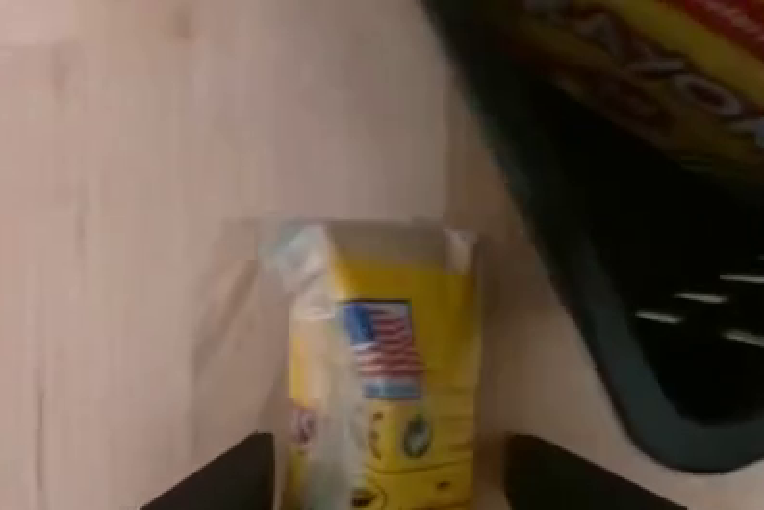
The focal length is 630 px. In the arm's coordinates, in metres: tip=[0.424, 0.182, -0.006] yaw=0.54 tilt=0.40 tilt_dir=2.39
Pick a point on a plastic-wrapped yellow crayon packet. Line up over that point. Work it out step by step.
Plastic-wrapped yellow crayon packet: pixel (376, 451)
Where the gripper would land: (406, 454)
Gap right in the image ≈ -0.003 m
Gap up in the image ≈ 0.004 m
Image right, in the arm's axes = (cos(yaw), sin(yaw)) = (cos(0.54), sin(0.54)) = (0.858, 0.514)
Image up, in the arm's axes = (-sin(yaw), cos(yaw)) = (-0.514, 0.858)
Move = gap right * image right + gap up * image up = -0.003 * (0.858, 0.514) + 0.004 * (-0.514, 0.858) = (-0.005, 0.002) m
Target = tip + move = (0.424, 0.182) + (-0.005, 0.002) = (0.419, 0.184) m
Distance to move = sqrt((-0.005)^2 + 0.002^2) = 0.005 m
Lined up already (within 0.02 m)? 0.005 < 0.02, so yes
